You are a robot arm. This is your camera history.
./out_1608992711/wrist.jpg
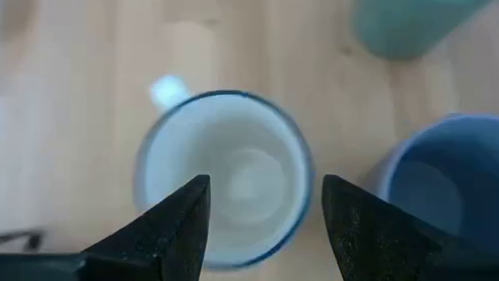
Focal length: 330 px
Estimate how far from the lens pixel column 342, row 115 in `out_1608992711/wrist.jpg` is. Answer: 27.3 cm
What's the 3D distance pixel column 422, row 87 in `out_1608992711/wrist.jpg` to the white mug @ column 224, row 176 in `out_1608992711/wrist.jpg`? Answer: 17.8 cm
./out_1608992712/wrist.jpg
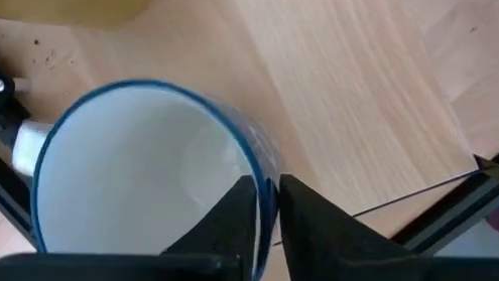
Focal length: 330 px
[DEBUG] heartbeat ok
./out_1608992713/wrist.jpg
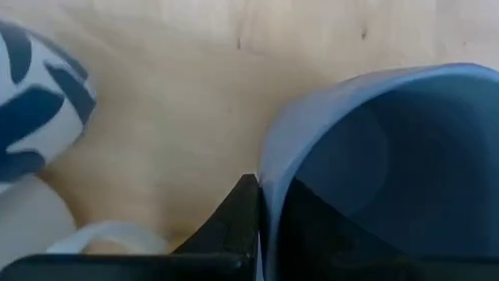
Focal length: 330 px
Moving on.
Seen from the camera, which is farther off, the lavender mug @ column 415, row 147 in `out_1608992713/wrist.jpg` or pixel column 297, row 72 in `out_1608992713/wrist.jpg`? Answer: pixel column 297, row 72 in `out_1608992713/wrist.jpg`
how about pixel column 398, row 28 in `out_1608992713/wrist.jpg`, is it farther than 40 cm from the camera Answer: no
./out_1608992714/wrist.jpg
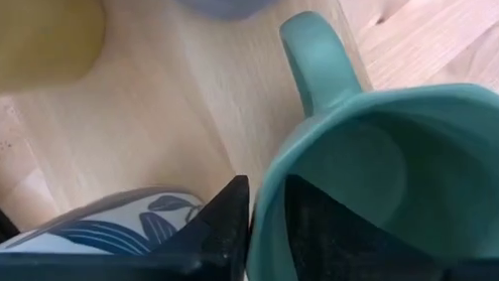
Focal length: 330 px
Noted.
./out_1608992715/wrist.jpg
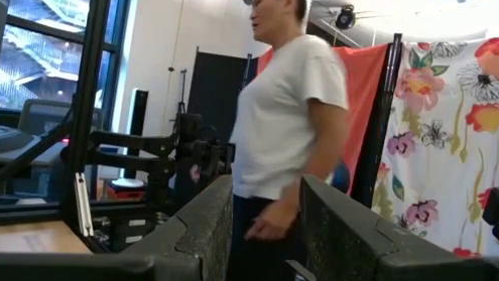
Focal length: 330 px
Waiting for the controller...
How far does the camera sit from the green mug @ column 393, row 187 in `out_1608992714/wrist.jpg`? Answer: 16.7 cm
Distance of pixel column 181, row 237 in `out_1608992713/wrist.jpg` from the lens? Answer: 21.7 cm
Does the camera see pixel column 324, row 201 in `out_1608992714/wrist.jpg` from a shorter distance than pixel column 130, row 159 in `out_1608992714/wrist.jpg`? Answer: yes
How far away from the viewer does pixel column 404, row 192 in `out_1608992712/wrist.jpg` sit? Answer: 21.2 cm
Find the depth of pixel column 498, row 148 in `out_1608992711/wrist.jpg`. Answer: 18.2 cm
